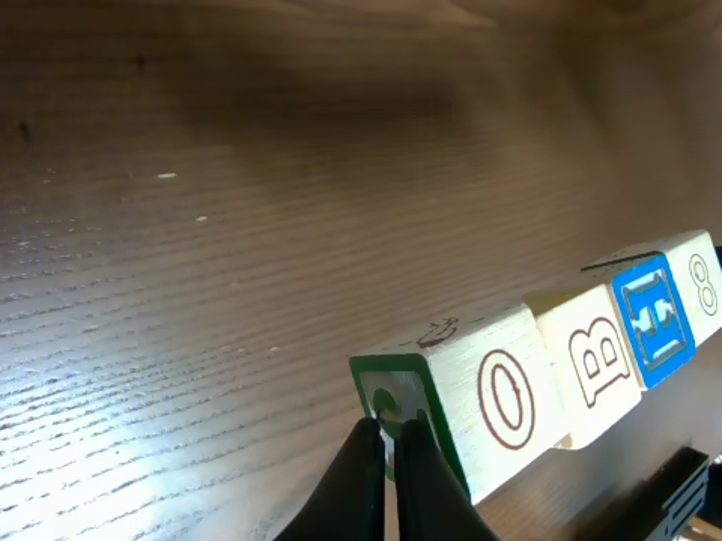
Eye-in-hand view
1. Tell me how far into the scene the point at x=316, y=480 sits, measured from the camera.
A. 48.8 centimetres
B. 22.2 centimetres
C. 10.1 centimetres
B
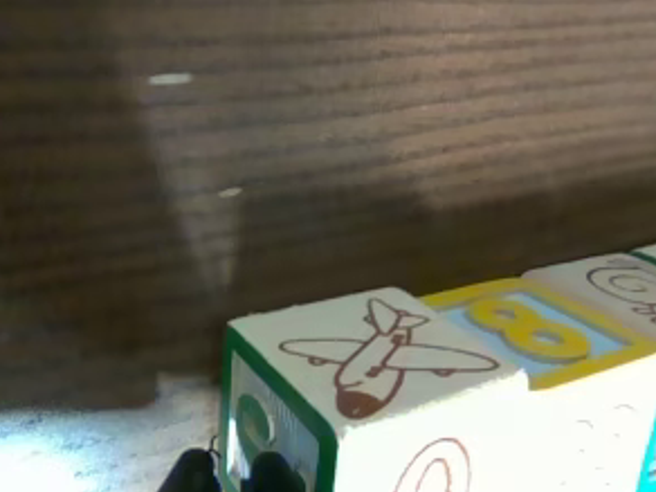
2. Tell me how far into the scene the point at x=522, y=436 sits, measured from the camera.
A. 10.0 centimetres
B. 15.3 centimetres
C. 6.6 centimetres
A
